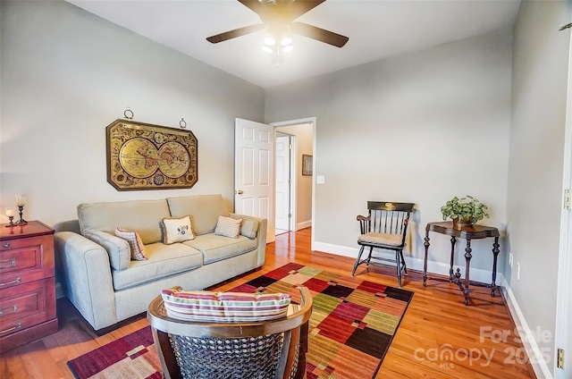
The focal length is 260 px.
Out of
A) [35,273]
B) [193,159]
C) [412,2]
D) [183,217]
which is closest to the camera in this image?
[35,273]

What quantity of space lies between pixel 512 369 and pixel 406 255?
5.83 feet

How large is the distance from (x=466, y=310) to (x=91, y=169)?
3.76 m

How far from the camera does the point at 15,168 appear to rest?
7.15 feet

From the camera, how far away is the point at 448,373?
5.26 feet

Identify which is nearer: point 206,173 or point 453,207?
point 453,207

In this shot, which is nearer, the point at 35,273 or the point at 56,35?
the point at 35,273

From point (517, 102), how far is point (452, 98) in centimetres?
70

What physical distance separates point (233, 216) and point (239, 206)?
691mm

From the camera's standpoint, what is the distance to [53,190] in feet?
7.83

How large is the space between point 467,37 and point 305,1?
2226 millimetres

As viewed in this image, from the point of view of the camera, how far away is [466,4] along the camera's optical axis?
2.36 metres

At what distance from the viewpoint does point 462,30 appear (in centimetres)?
280

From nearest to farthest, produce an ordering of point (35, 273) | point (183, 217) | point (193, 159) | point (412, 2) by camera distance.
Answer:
point (35, 273)
point (412, 2)
point (183, 217)
point (193, 159)

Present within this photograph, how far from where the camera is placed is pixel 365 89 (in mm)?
3633

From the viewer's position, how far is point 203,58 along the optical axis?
3.52 metres

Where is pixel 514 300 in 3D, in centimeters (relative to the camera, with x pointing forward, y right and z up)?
(223, 193, -94)

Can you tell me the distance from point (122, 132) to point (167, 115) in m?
0.60

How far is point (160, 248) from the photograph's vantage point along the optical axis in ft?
8.28

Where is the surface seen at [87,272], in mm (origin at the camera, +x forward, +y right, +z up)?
(1852, -1392, -579)

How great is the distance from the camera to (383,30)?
2.80 m

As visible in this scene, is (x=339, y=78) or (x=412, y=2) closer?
(x=412, y=2)

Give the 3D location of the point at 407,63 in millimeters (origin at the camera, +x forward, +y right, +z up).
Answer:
(3311, 1527, 1572)
